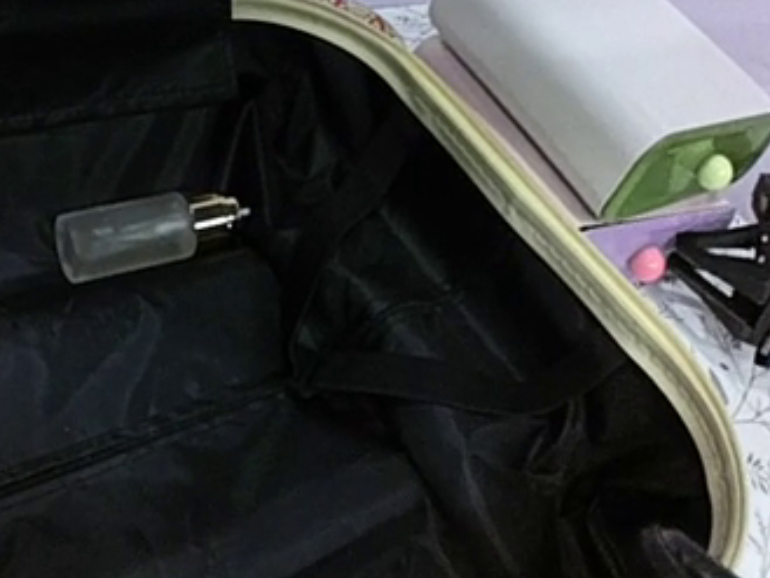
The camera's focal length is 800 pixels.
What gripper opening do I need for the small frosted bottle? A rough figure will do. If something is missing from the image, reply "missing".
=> Just about 4 centimetres.
